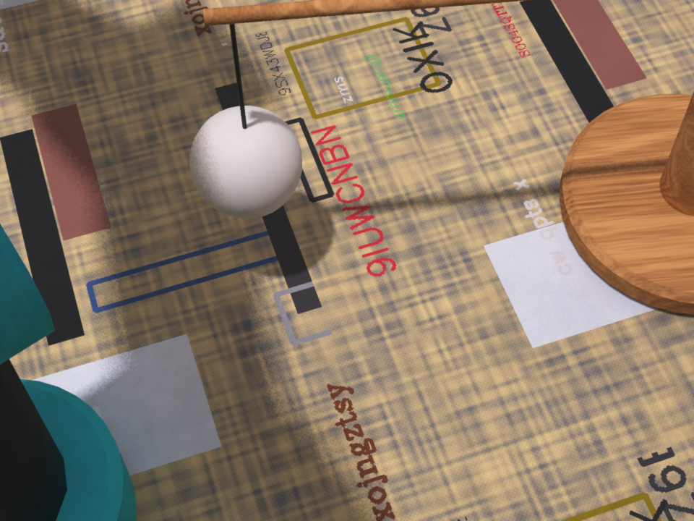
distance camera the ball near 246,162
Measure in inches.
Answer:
15.4 in
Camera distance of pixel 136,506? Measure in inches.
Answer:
15.7 in
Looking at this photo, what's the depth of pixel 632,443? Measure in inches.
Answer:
16.4 in
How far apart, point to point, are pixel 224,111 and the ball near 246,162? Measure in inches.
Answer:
1.0 in
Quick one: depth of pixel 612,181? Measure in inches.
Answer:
18.1 in
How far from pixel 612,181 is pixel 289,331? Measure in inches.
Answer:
5.5 in
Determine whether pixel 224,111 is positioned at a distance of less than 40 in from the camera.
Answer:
yes
